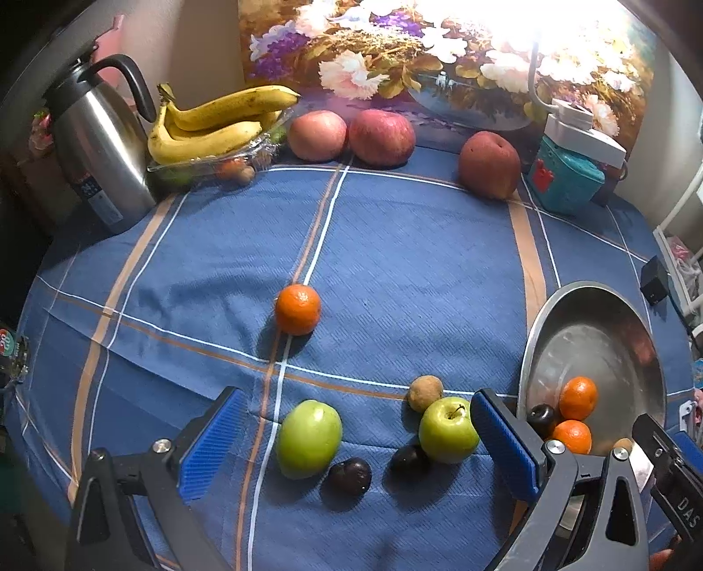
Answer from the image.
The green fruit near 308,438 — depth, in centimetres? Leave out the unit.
13.8
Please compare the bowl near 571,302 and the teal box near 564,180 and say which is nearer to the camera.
bowl
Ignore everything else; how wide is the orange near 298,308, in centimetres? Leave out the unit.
3.2
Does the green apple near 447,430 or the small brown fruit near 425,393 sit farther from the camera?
small brown fruit
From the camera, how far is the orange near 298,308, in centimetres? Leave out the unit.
17.8
